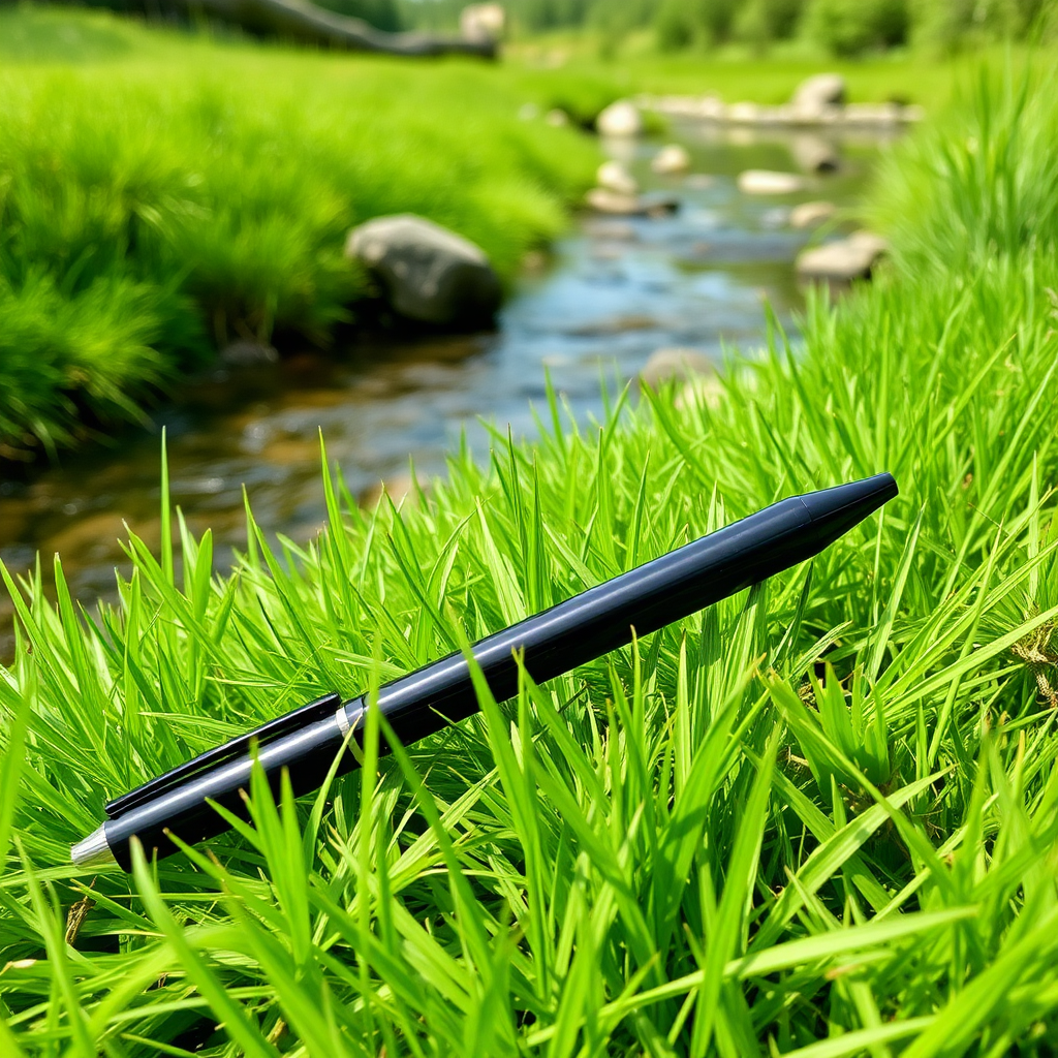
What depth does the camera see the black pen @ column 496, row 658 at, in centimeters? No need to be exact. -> The distance between the lens and the black pen @ column 496, row 658 is 19 centimeters.
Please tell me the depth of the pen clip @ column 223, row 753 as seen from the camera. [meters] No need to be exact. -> The z-distance from the camera to the pen clip @ column 223, row 753 is 0.19 meters.
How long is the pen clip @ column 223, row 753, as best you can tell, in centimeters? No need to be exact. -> The maximum extent of the pen clip @ column 223, row 753 is roughly 4 centimeters.
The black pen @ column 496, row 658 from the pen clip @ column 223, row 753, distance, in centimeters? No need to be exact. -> The real-world distance between the black pen @ column 496, row 658 and the pen clip @ column 223, row 753 is approximately 4 centimeters.
